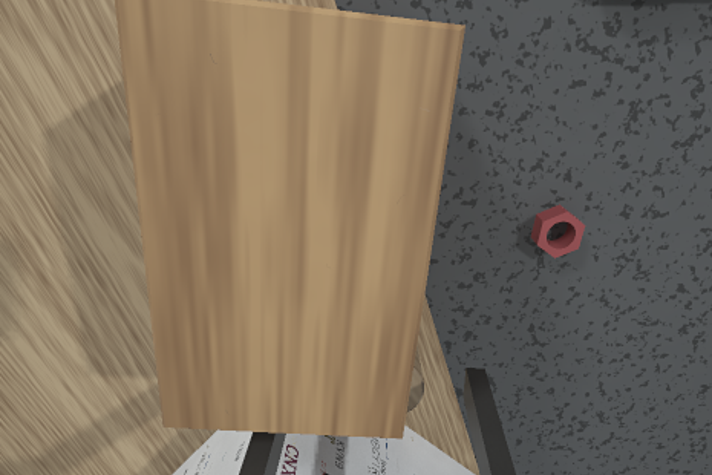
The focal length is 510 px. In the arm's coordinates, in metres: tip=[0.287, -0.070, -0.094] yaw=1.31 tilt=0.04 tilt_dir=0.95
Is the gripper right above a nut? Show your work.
Nut: pixel (565, 239)
Where the gripper would land: (380, 372)
Gap right in the image: about 0.070 m
Gap up in the image: about 0.031 m
Image right, in the arm's axes = (cos(yaw), sin(yaw)) = (cos(1.31), sin(1.31)) = (0.258, 0.966)
Image up, in the arm's axes = (-sin(yaw), cos(yaw)) = (-0.966, 0.258)
Move = gap right * image right + gap up * image up = 0.070 * (0.258, 0.966) + 0.031 * (-0.966, 0.258) = (-0.012, 0.076) m
Goal = tip + move = (0.287, -0.070) + (-0.012, 0.076) = (0.275, 0.006) m
Length of the move = sqrt((-0.012)^2 + 0.076^2) = 0.077 m
Lined up (within 0.02 m)? 0.077 >= 0.02, so no
